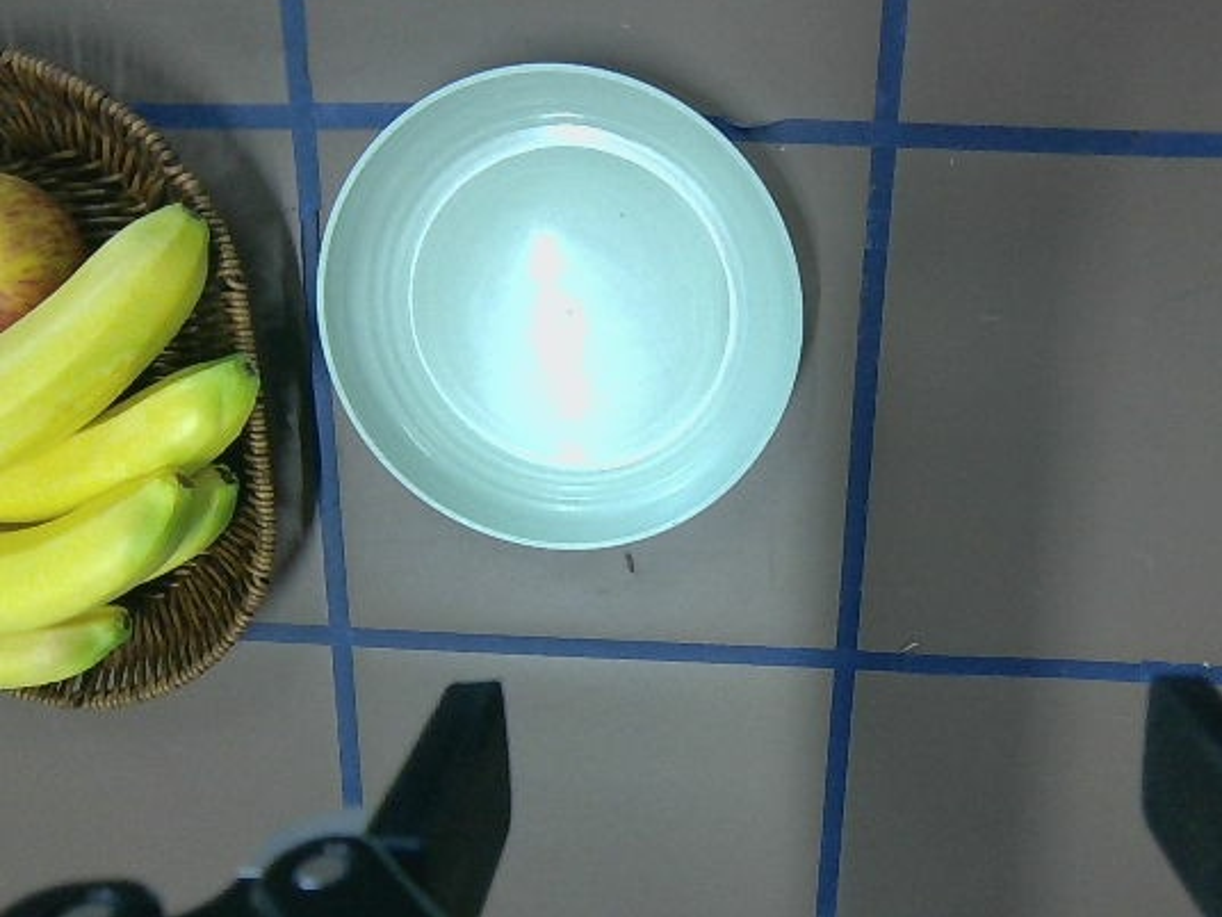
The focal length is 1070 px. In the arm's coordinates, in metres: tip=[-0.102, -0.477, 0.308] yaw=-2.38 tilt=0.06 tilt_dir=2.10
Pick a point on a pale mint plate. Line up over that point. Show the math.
Pale mint plate: at (559, 279)
Spot straight below the gripper: (801, 351)
Gap right in the picture ~ -0.100 m
Gap up in the picture ~ 0.029 m
Picture right, in the arm's axes = (cos(yaw), sin(yaw)) = (cos(-2.38), sin(-2.38)) = (-0.724, -0.690)
Picture up, in the arm's axes = (-sin(yaw), cos(yaw)) = (0.690, -0.724)
Move = gap right * picture right + gap up * picture up = -0.100 * (-0.724, -0.690) + 0.029 * (0.690, -0.724) = (0.092, 0.048) m
Goal = tip + move = (-0.102, -0.477) + (0.092, 0.048) = (-0.010, -0.429) m
Distance to move = sqrt(0.092**2 + 0.048**2) = 0.104 m
Lined up before moving (within 0.02 m)? 0.104 >= 0.02, so no
